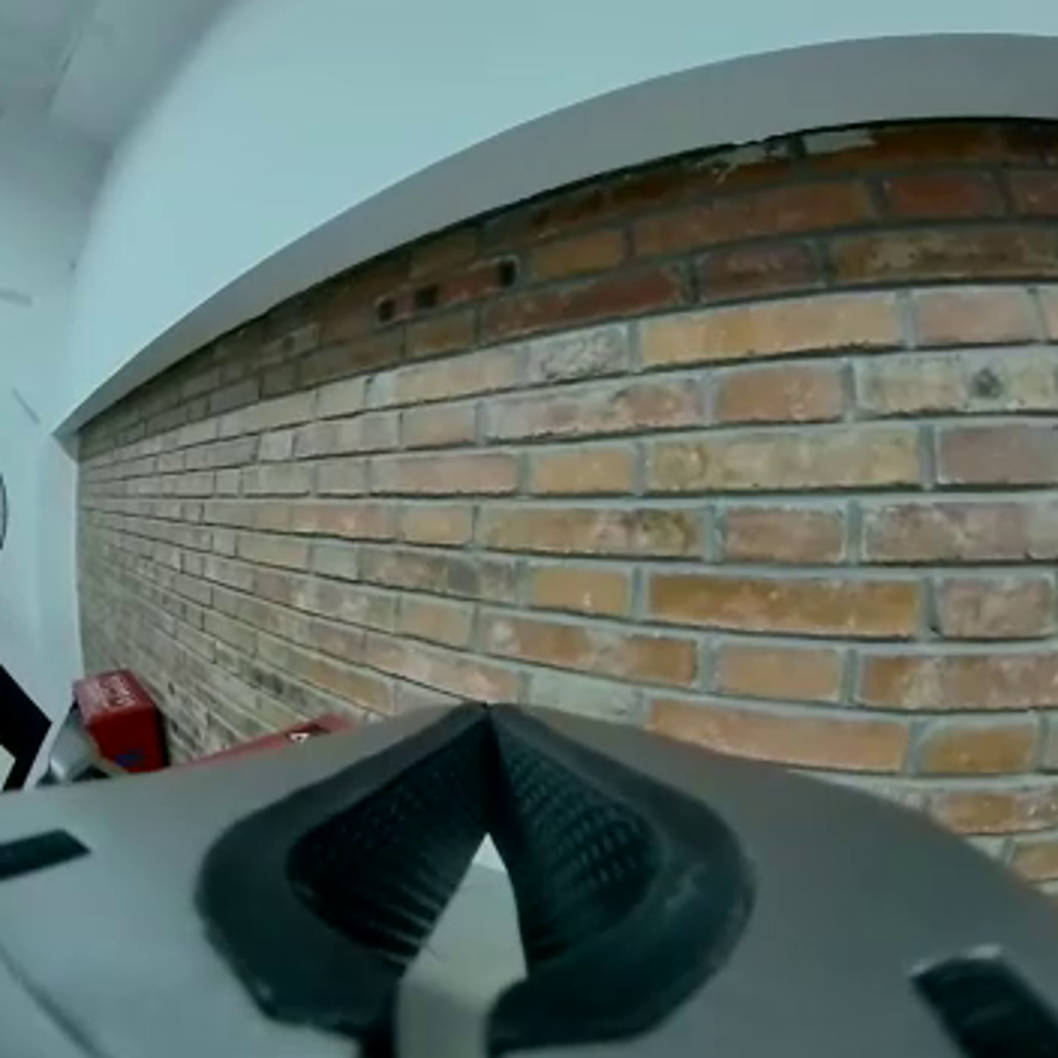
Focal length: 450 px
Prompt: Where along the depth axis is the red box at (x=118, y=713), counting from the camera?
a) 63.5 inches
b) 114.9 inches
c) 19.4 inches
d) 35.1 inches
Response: d)

